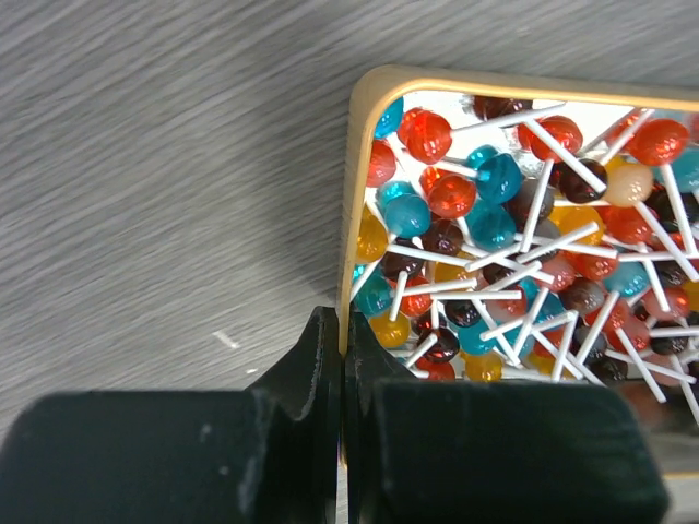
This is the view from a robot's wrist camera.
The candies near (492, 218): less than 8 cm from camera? no
